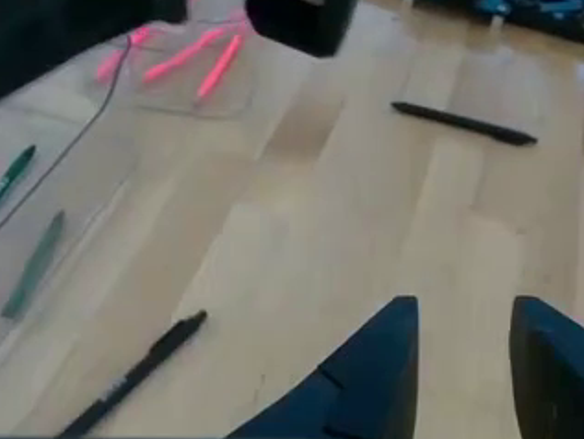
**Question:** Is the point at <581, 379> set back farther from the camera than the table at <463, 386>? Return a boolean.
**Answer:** False

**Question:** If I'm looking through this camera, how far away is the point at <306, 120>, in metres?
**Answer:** I'd say 0.558 metres.

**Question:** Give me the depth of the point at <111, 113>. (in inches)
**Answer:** Depth: 21.9 inches.

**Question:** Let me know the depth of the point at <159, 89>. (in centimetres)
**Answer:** I'd say 57.5 centimetres.

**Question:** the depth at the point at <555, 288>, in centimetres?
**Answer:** Depth: 44.8 centimetres.

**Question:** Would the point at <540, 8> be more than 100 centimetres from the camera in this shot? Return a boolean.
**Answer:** False

